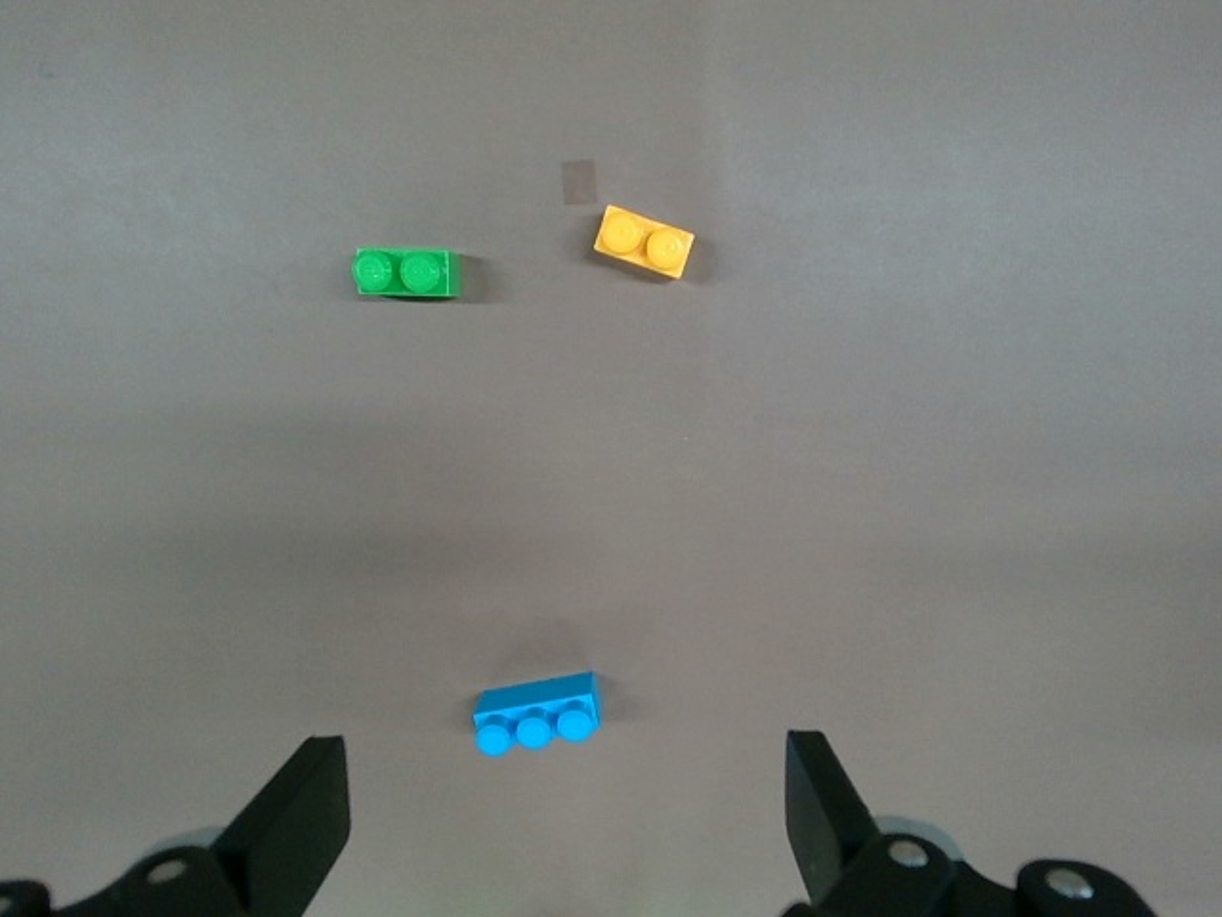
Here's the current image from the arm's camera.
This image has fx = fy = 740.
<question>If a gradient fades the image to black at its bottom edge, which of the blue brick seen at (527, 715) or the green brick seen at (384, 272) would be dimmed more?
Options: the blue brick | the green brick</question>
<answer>the blue brick</answer>
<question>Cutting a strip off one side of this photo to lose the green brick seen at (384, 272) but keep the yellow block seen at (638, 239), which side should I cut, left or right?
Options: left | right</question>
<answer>left</answer>
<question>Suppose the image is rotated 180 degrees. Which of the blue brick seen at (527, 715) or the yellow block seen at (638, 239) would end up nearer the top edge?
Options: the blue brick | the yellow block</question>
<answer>the blue brick</answer>
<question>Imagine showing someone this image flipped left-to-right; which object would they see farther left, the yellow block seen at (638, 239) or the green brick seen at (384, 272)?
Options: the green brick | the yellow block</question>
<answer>the yellow block</answer>
